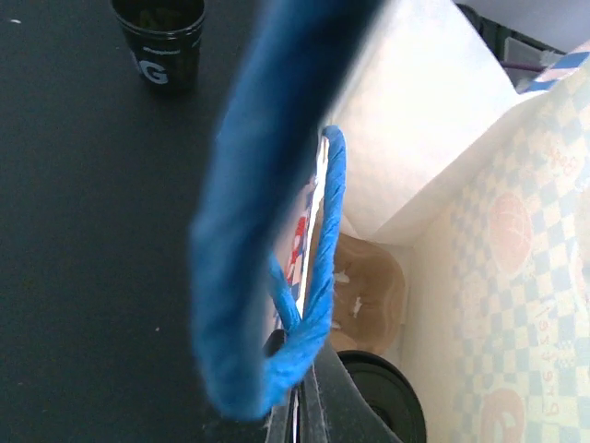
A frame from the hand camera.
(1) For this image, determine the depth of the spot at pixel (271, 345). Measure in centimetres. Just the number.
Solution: 8.0
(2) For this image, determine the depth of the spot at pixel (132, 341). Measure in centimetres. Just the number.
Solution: 31.4
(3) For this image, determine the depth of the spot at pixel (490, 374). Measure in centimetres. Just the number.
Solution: 24.6
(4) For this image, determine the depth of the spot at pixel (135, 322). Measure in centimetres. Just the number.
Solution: 32.0
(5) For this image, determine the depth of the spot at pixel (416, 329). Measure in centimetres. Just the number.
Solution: 34.8
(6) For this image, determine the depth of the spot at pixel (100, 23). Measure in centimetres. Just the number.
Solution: 43.7
